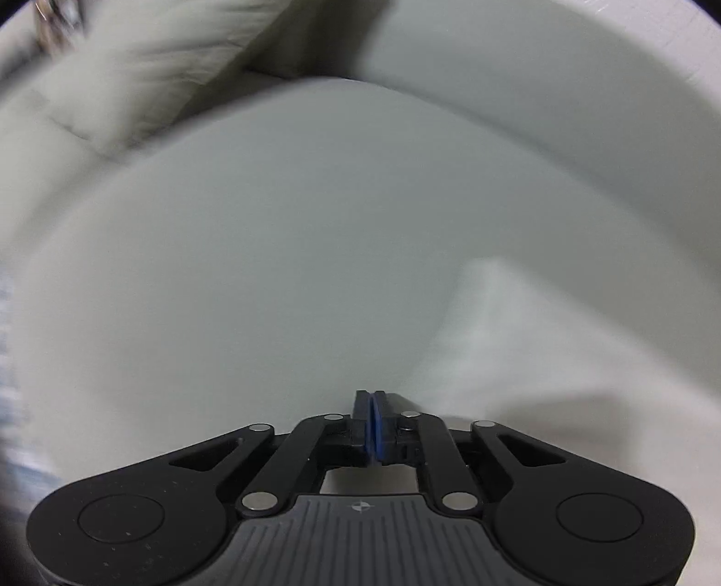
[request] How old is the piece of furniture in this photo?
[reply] Its age can't be told from the photo.
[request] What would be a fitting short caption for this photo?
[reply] Gripper over a grey sofa with white fabric
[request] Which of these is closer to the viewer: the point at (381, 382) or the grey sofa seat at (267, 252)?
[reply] The point at (381, 382).
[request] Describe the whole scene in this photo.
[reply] A black gripper reaches in from the bottom edge, in front of a smooth, pale grey surface that looks like a sofa seat. A white, cloth-like item lies on the right, and a cushion is blurred in the upper left. The background is out of focus.
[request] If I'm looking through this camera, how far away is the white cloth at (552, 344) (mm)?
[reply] 171 mm.
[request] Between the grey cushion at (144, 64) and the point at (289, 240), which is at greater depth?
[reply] The grey cushion at (144, 64).
